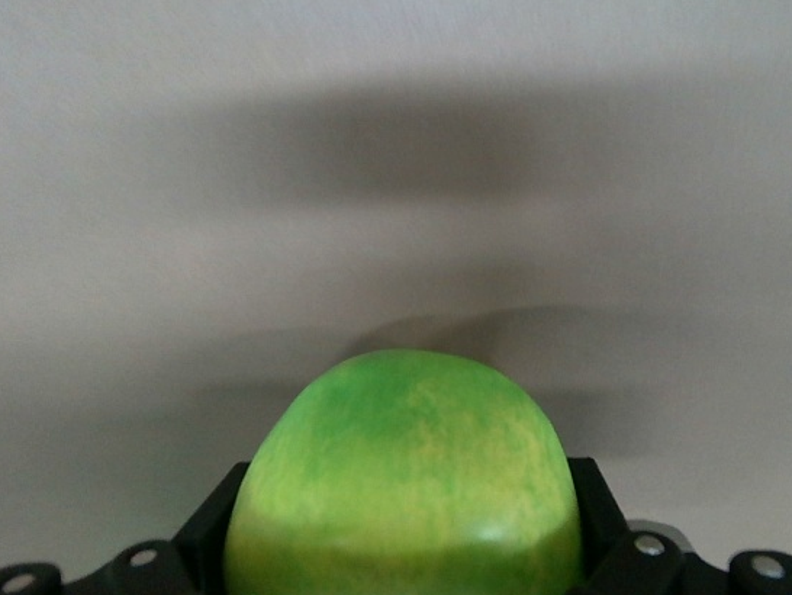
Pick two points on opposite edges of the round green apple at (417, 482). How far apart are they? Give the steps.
Actual span ~ 7.1 cm
Opposite edges: (242, 482), (570, 482)
Span in pixels = 570 - 242 = 328 px
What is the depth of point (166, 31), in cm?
14.0
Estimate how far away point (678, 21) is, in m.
0.133
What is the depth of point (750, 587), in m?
0.093
